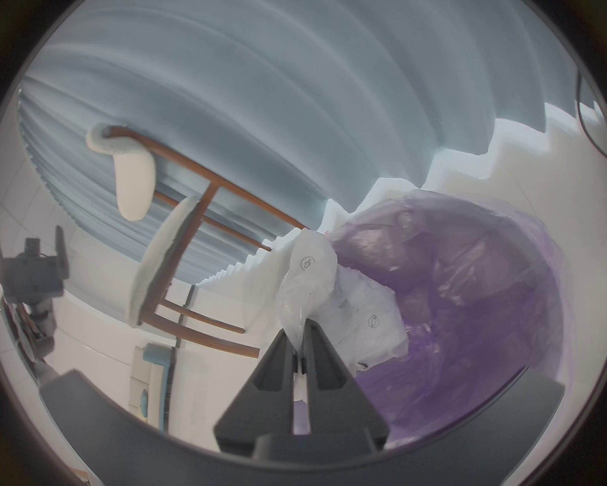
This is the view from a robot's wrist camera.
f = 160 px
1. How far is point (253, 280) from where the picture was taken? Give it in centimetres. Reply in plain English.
Approximately 87.1 centimeters.
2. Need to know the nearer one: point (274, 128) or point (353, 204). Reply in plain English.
Point (274, 128), it seems.
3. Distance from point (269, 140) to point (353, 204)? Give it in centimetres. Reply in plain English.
Close to 28.8 centimeters.
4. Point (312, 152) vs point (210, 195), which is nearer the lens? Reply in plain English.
It looks like point (312, 152) is nearer.
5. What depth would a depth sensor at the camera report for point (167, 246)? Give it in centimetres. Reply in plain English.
Close to 27.6 centimeters.
